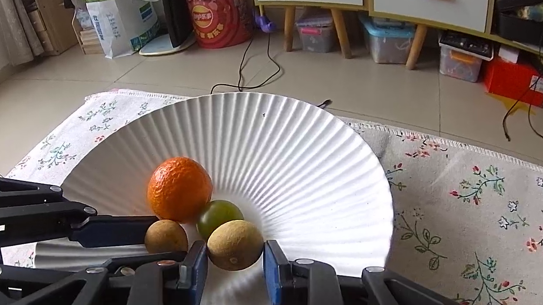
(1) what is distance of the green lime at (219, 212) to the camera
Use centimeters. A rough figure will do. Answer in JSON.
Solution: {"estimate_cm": 18}
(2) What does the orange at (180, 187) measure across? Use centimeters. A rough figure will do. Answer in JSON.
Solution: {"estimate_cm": 4}
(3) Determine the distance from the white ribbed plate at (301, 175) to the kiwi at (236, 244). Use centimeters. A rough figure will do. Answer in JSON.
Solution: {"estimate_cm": 8}
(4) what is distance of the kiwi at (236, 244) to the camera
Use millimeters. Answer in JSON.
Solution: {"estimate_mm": 133}
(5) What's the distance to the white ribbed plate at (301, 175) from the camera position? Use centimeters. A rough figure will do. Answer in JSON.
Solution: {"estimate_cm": 19}
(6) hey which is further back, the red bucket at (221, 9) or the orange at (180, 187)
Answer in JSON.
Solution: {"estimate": "red bucket"}
